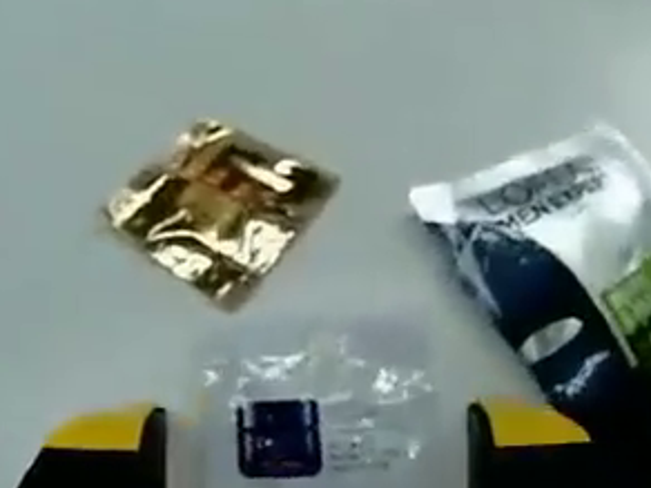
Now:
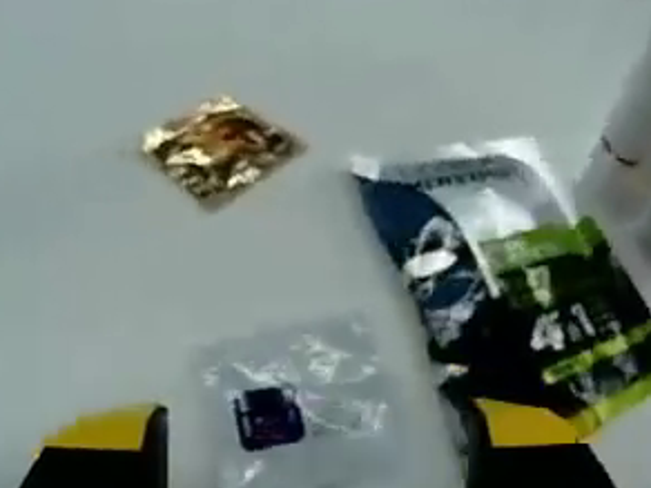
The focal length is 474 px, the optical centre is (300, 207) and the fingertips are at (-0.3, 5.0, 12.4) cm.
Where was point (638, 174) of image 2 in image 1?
out of view
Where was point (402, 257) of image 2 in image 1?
[519, 337]
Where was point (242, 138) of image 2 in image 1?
[247, 182]
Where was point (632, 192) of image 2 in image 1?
out of view
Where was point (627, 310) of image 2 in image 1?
out of view
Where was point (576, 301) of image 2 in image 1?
out of view
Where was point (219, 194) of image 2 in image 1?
[239, 282]
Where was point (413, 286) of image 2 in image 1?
[537, 372]
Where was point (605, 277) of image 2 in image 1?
out of view
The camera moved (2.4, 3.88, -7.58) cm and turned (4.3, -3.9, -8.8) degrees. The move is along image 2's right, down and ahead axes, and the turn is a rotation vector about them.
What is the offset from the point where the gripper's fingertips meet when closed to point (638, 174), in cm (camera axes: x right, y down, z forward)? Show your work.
In image 1: out of view, so can't triangulate
Depth: about 20.0 cm
Right of the camera: about 17.6 cm
Down from the camera: about -1.7 cm
Offset = (right, down, depth) - fingertips = (17.6, -1.7, 20.0) - (-0.3, 5.0, 12.4) = (17.9, -6.7, 7.6) cm
Would the fingertips close on that exact spot? no
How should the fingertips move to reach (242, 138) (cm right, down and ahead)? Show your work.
In image 1: (247, 182)
Lens distortion: small
With the camera's turn undone = (247, 182) rotated by (-4.3, 3.9, 8.8) degrees = (281, 212)
Parallax in y = 212 - 138 = 74 px
Pixels from centre = 212 - 207 = 5 px
Depth = (focal length * move down - pixels from centre * move ahead) / parallax = (474 * 3.88 - 5 * (-7.58)) / 74 = (1839.12 - (-37.9)) / 74 = 1877.02 / 74 = 25.4 cm
Right of the camera = (x - centre x) * depth / focal length = (242 - 300) * 25.4 / 474 = -3.1 cm
Down from the camera = (y - centre y) * depth / focal length = (138 - 207) * 25.4 / 474 = -3.7 cm
Offset = (right, down, depth) - fingertips = (-3.1, -3.7, 25.4) - (-0.3, 5.0, 12.4) = (-2.8, -8.7, 13.0) cm
Would the fingertips close on that exact spot? no
